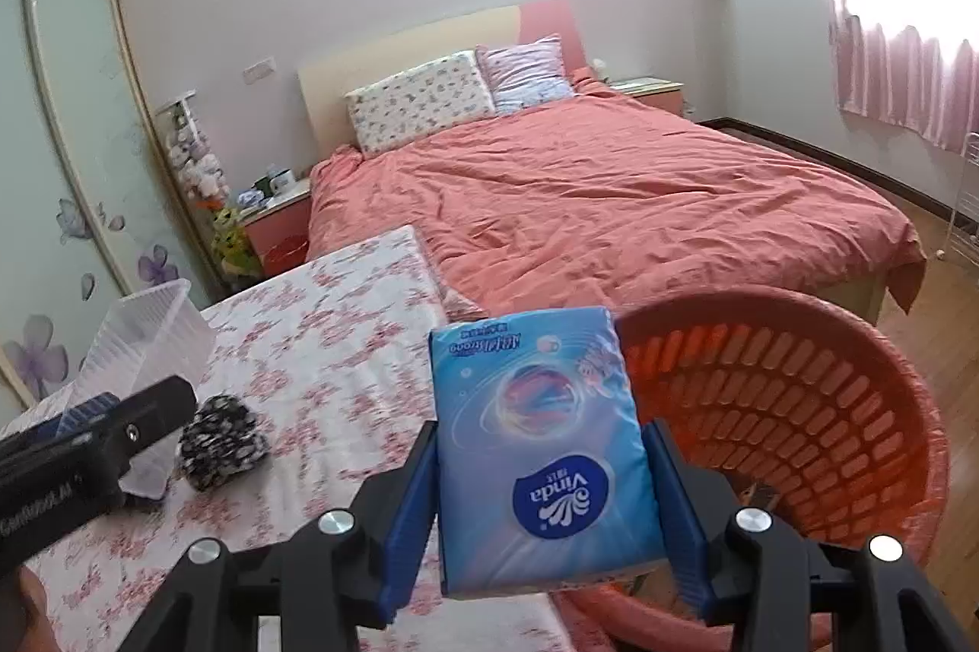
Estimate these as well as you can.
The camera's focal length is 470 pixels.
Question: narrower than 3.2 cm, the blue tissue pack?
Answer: Nope.

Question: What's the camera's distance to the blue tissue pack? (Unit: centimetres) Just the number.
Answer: 10.2

